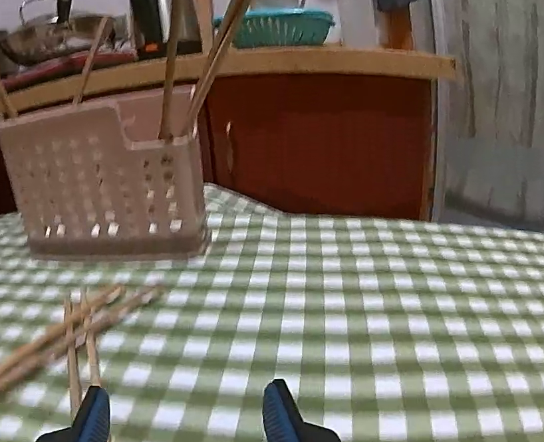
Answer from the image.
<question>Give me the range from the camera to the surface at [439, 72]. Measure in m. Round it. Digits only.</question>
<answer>0.58</answer>
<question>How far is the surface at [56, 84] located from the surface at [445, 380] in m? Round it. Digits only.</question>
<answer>0.76</answer>
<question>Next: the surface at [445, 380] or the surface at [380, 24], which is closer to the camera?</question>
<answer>surface at [445, 380]</answer>
